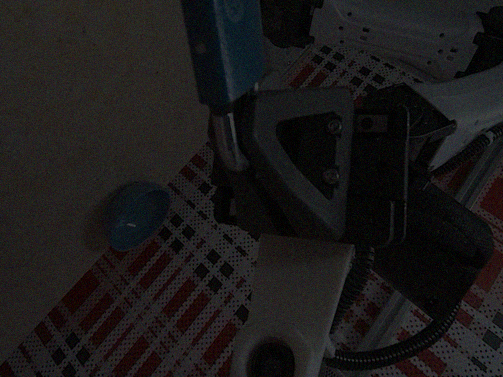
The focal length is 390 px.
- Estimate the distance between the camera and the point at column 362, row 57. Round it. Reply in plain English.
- 82 cm.
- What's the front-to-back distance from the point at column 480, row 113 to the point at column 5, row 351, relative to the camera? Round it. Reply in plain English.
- The point at column 5, row 351 is farther by 30 cm.
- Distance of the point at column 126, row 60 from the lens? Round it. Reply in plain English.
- Somewhere near 48 cm.
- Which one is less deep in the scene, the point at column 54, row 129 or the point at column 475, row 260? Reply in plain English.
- That's the point at column 475, row 260.
